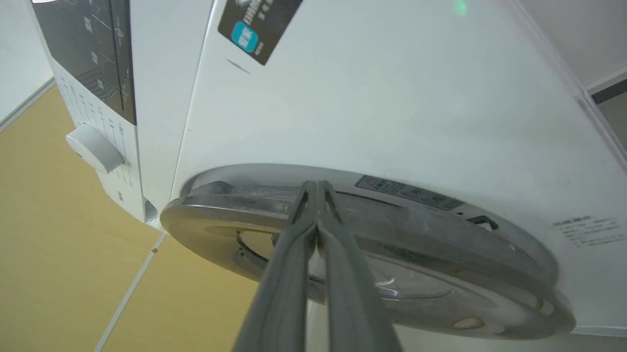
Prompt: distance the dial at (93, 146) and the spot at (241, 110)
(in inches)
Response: 8.6

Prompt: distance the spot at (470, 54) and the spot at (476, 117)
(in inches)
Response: 1.2

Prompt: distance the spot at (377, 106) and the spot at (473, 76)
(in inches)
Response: 1.7

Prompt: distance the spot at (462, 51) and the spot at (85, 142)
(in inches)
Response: 13.6

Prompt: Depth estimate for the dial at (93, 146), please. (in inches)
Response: 10.1

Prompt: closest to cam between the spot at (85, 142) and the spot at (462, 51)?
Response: spot at (462, 51)

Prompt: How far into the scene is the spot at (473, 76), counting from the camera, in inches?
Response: 4.0

